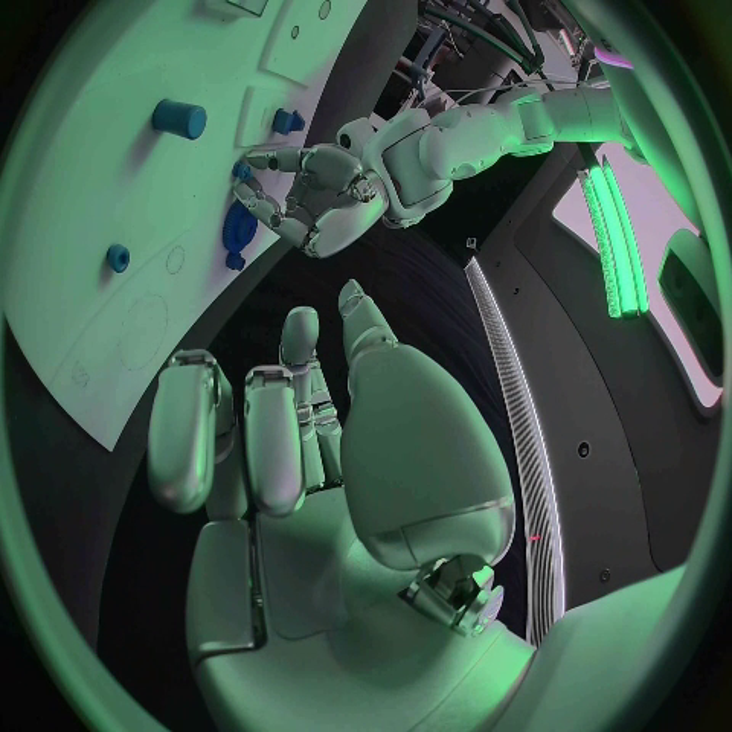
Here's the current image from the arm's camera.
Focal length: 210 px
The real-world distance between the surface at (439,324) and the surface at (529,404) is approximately 3.3 ft.
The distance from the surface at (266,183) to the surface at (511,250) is 9.5 ft.
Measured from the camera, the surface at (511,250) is 6.7 ft away.
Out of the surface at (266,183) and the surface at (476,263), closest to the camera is the surface at (266,183).
